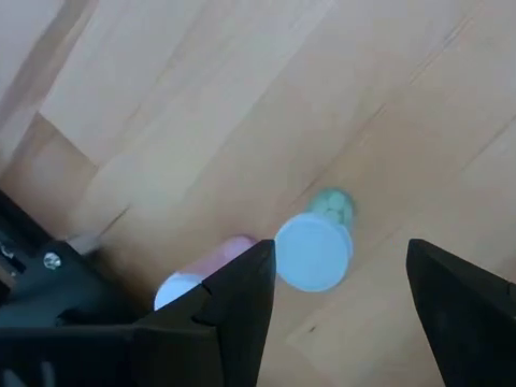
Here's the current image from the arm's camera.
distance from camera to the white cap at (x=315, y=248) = 11.7 centimeters
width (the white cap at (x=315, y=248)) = 2.6 centimeters
